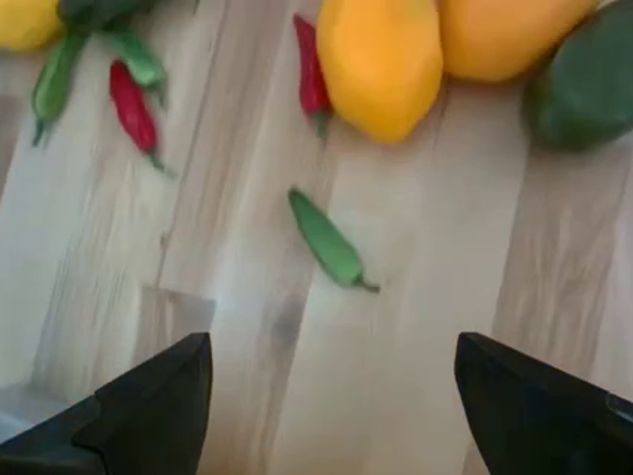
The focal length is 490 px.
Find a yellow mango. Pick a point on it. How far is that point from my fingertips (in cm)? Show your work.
Where the fingertips would meet: at (334, 358), depth: about 11.0 cm
Yellow mango: at (379, 36), depth: about 19.7 cm
Ahead = object depth - fingertip depth = 19.7 - 11.0 = 8.7 cm
Right of the fingertips: about 2.7 cm
Down from the fingertips: about -11.6 cm
Distance = sqrt(ahead^2 + right^2 + down^2) = sqrt(8.7^2 + 2.7^2 + (-11.6)^2) = 14.7 cm
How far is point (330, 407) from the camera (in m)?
0.232
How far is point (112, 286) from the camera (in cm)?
25.0
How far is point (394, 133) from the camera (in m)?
0.213
